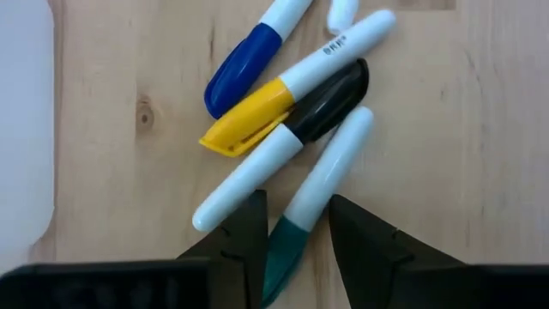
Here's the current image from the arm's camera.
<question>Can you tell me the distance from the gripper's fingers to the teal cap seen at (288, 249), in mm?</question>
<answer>20</answer>
